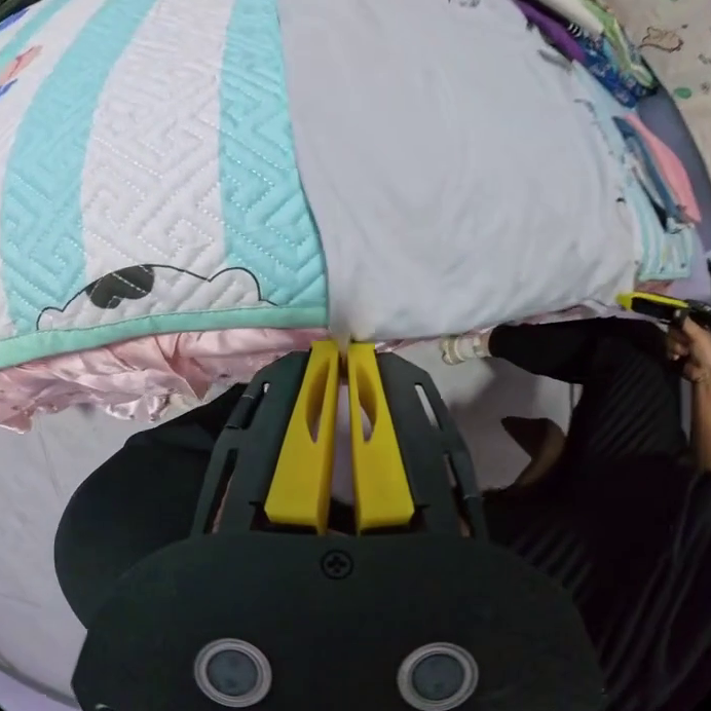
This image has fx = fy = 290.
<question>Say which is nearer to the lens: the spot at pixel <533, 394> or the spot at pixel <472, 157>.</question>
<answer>spot at pixel <472, 157></answer>
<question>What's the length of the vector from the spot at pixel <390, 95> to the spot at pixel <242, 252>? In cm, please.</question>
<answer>18.1</answer>
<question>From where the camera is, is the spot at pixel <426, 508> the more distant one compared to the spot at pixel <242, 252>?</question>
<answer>Nope</answer>
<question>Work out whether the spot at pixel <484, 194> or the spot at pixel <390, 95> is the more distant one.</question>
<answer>spot at pixel <484, 194></answer>
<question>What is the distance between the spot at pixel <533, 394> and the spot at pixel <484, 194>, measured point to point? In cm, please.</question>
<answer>108.7</answer>
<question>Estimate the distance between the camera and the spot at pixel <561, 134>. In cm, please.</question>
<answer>26.3</answer>
